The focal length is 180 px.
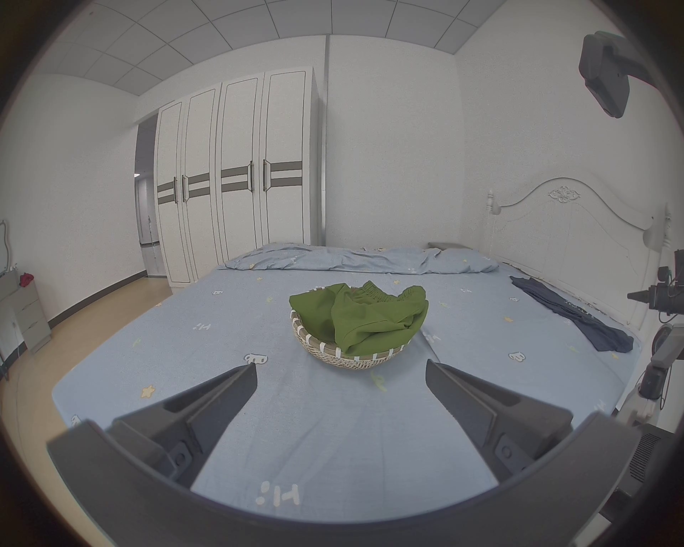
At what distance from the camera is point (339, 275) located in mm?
861

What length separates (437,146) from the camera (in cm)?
161.5

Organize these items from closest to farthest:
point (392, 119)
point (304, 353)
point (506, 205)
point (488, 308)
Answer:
point (304, 353) → point (488, 308) → point (506, 205) → point (392, 119)

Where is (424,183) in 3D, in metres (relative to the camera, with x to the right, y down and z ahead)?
(0.878, -0.962, 1.752)

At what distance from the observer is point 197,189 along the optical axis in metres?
1.260

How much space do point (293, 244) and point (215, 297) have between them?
0.732m

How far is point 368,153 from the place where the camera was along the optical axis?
1663mm

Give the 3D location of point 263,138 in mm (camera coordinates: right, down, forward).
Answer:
(-601, -1044, 1160)

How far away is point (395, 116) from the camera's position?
4.991ft

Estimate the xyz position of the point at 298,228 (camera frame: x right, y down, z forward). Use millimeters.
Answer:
(-340, -354, 1402)

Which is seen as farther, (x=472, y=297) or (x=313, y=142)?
(x=313, y=142)

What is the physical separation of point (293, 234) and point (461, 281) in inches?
47.03

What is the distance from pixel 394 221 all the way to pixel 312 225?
2.913 ft

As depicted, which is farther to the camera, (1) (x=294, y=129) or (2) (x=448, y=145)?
(2) (x=448, y=145)

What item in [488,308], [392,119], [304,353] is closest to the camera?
[304,353]

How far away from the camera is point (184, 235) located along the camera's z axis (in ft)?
4.540

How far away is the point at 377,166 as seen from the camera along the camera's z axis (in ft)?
5.593

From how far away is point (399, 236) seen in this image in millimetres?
1930

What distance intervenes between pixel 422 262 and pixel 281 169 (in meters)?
1.194

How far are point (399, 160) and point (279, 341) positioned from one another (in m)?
1.990

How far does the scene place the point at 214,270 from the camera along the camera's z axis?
0.921m

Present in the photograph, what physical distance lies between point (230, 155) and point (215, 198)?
0.372m

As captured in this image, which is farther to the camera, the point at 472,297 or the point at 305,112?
the point at 305,112
